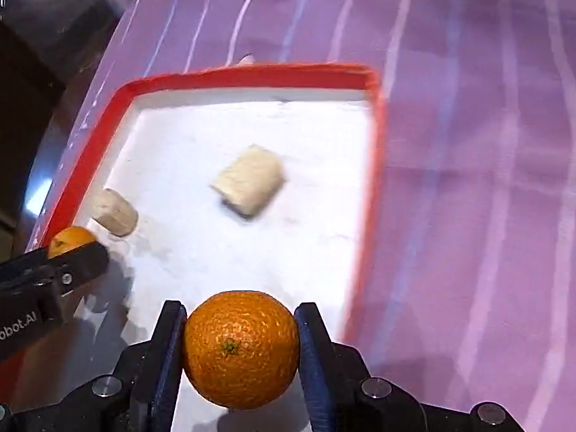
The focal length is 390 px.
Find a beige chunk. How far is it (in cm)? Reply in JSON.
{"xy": [254, 177], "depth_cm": 20.8}
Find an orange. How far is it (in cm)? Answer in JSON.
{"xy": [240, 344], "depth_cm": 9.6}
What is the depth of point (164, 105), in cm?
30.2
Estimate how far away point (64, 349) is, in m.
0.229
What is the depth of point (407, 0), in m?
0.256
